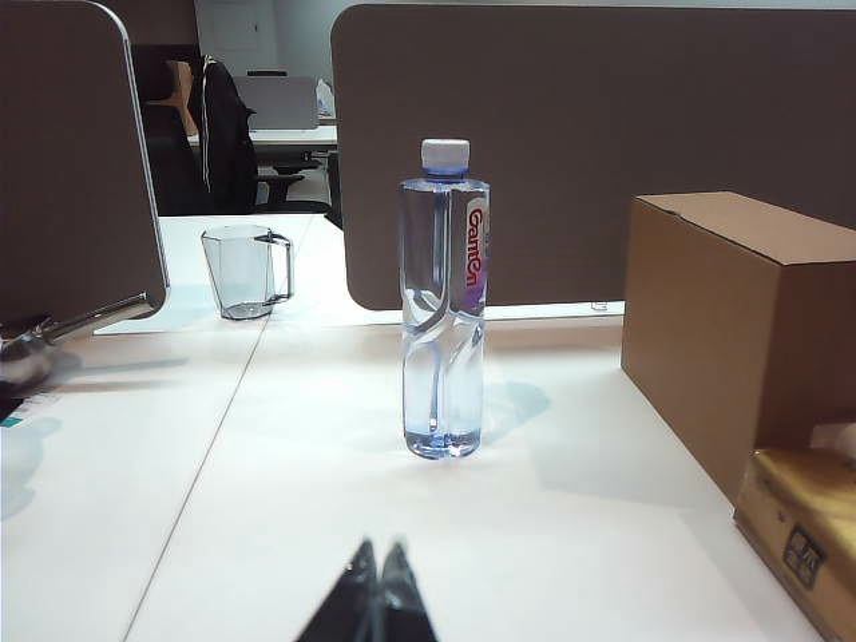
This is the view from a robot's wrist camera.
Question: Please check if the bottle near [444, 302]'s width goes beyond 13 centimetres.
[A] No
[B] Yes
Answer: A

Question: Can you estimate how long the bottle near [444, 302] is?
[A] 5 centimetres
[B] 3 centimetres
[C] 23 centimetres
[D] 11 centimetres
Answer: C

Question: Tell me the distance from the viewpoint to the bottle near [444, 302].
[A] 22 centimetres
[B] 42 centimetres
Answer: B

